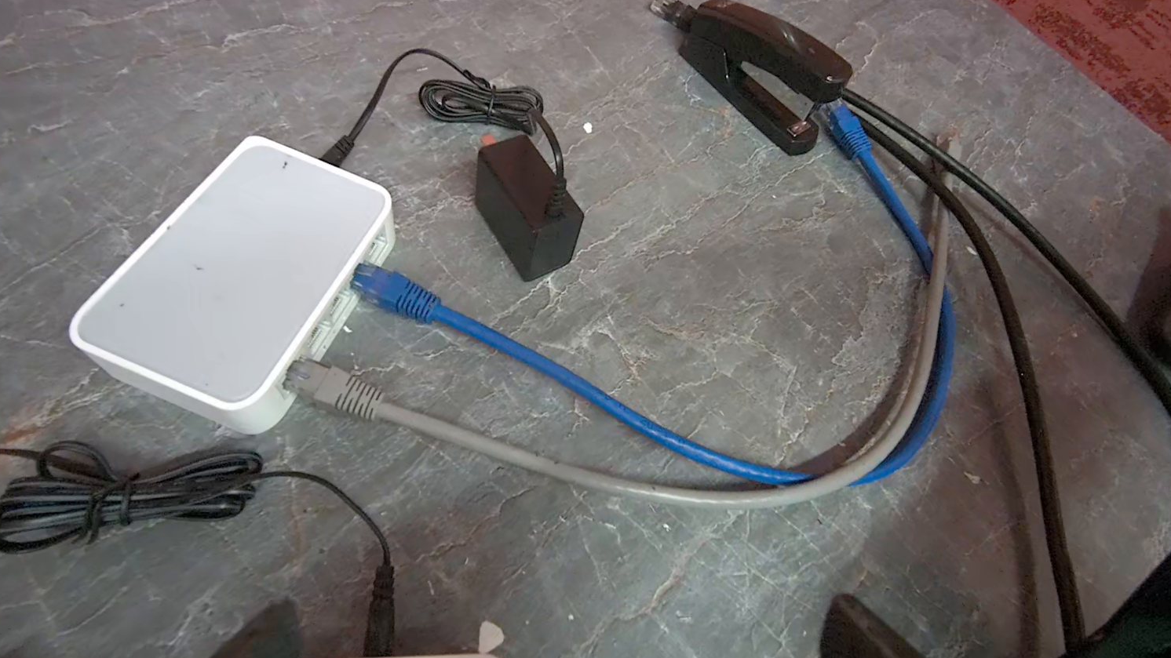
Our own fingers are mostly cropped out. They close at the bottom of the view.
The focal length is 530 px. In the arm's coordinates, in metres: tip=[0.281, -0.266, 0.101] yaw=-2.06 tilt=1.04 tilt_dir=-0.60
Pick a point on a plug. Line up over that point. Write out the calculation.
Plug: pixel (532, 214)
Going straight down, the gripper lands at: (507, 657)
Gap right in the image ≈ 0.001 m
Gap up in the image ≈ 0.145 m
Image right, in the arm's axes = (cos(yaw), sin(yaw)) = (cos(-2.06), sin(-2.06)) = (-0.470, -0.883)
Image up, in the arm's axes = (-sin(yaw), cos(yaw)) = (0.883, -0.470)
Move = gap right × image right + gap up × image up = 0.001 × (-0.470, -0.883) + 0.145 × (0.883, -0.470) = (0.128, -0.069) m
Target = tip + move = (0.281, -0.266) + (0.128, -0.069) = (0.409, -0.335) m
Length of the move = √(0.128² + (-0.069)²) = 0.145 m
Lined up already (within 0.02 m)? 0.145 ≥ 0.02, so no
